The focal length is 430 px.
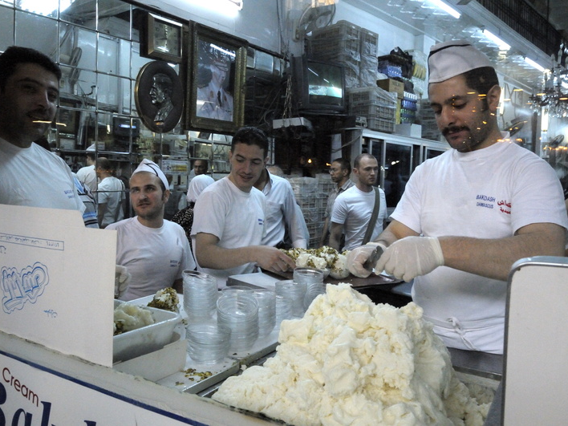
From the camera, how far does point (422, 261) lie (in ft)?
3.70

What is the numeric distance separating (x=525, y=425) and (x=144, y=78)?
196cm

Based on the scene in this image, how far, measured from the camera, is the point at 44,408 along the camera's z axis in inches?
35.4

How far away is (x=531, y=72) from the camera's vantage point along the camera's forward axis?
129 centimetres

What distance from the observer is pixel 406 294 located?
245 centimetres

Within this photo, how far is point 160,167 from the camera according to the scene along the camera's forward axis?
2.13 meters

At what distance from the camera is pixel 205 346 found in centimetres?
104

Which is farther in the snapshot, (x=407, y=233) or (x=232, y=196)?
(x=232, y=196)

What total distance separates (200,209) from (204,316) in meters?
1.03

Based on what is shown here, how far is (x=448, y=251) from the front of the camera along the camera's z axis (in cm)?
112

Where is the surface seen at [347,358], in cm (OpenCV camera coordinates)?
(10, 23, 67)

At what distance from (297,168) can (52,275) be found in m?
1.46

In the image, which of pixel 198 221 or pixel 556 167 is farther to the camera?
pixel 198 221

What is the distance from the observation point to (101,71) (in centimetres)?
179

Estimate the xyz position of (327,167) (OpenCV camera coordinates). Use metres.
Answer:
(0.21, -0.22, 2.07)

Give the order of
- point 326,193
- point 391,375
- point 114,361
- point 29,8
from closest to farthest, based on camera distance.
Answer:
1. point 391,375
2. point 114,361
3. point 29,8
4. point 326,193

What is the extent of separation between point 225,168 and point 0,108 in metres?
1.24

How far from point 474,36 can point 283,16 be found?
1115 millimetres

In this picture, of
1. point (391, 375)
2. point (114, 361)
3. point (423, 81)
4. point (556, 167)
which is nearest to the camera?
point (391, 375)

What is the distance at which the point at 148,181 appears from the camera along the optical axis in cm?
210

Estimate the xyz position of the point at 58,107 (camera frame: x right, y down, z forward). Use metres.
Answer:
(-0.79, -0.37, 1.52)

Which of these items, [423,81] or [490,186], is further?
[423,81]

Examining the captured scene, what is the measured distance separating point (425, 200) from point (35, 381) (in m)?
1.25
